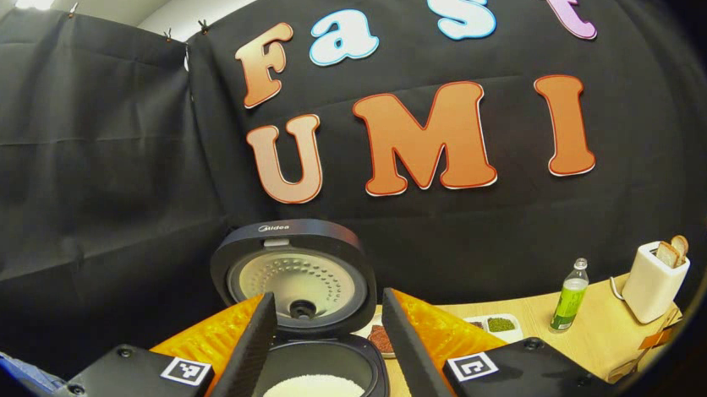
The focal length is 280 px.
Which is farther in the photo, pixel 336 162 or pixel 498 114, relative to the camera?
pixel 336 162

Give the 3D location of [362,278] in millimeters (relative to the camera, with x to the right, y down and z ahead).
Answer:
(14, 121, 346)

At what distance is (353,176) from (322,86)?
323 millimetres

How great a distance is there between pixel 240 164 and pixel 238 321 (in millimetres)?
982

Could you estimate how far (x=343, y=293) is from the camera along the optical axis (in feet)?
1.222

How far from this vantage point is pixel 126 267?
1.896ft

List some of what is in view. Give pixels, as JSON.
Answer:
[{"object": "black round rice cooker", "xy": [315, 388]}]

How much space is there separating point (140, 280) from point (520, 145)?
1.171 m

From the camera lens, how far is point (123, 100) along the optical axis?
0.631 meters

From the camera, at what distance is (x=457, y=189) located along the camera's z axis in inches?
25.90

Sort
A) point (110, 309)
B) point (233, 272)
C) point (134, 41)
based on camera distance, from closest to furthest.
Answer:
point (233, 272)
point (110, 309)
point (134, 41)

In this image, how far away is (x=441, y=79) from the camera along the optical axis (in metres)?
0.612

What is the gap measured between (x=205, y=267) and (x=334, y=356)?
29.55 inches

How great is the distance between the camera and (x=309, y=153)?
0.796m

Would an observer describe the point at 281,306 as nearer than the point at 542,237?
Yes

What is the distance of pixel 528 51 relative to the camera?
50.6 centimetres

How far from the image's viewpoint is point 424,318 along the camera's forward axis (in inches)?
4.76

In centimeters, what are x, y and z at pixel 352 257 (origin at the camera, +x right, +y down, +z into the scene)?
(0.0, 8.1, 31.9)
